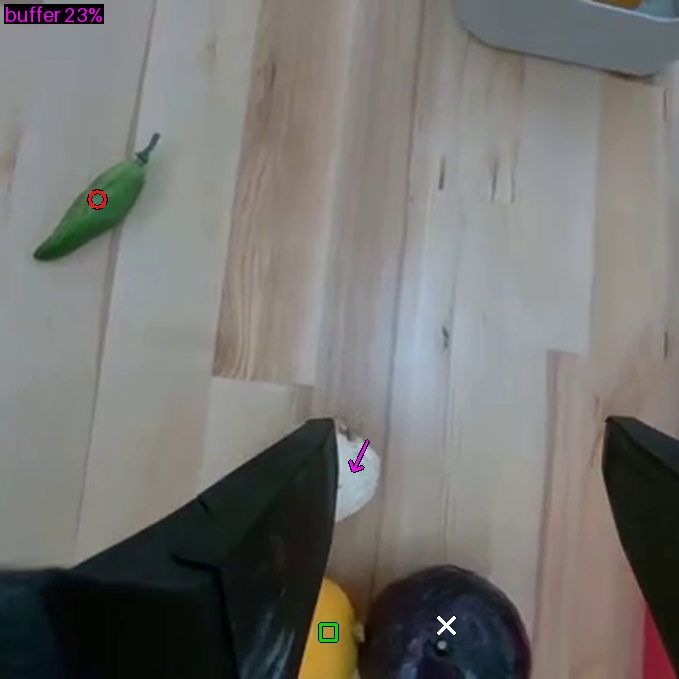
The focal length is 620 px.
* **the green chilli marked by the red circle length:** 59 millimeters
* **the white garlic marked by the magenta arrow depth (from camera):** 233 millimeters
